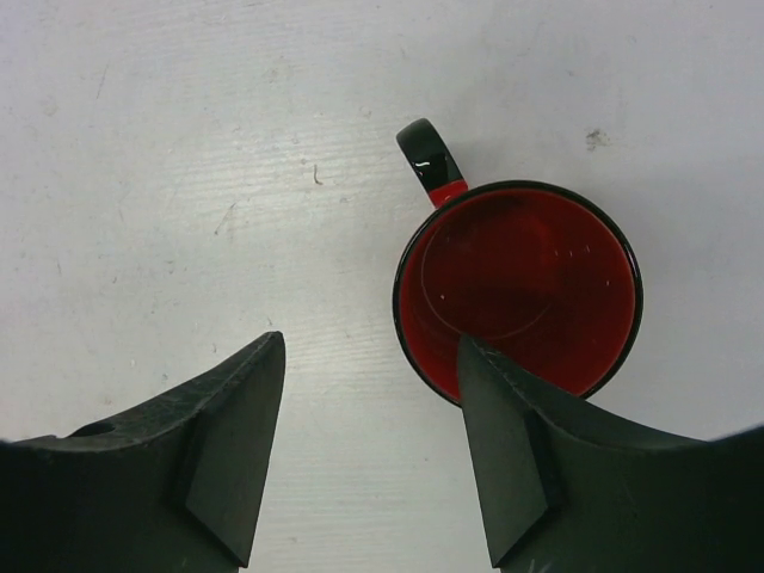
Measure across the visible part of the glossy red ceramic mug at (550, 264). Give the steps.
Physical size ≈ 8.2 cm
Endpoints: (400, 260), (636, 267)
Apparent size = √((636 − 400)² + (267 − 260)²) = 236 px
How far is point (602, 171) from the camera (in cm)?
23.9
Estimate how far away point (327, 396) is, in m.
0.276
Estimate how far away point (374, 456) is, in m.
0.279
